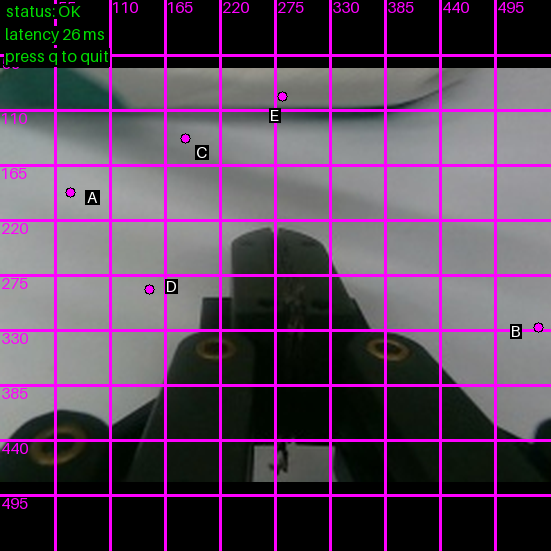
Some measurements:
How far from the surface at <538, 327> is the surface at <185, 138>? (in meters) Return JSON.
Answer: {"result_m": 0.121}
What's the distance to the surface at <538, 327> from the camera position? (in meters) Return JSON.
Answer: {"result_m": 0.142}
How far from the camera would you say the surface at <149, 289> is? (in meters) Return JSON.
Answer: {"result_m": 0.137}
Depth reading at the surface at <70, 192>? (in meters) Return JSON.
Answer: {"result_m": 0.149}
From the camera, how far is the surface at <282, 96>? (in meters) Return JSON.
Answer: {"result_m": 0.158}
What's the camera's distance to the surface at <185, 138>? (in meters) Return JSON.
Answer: {"result_m": 0.164}
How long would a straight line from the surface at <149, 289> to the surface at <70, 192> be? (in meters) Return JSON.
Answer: {"result_m": 0.044}
